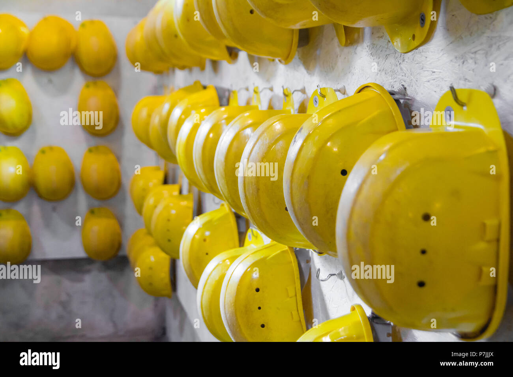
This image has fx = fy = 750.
How wide is the yellow hard hat at x=432, y=222 from the gripper's point of view? Answer: Looks like 7.5 inches.
Let me know the length of the yellow hard hat at x=432, y=222. Answer: Roughly 10.6 inches at its longest.
Give me the depth of the yellow hard hat at x=432, y=222. Answer: Somewhere near 32.2 inches.
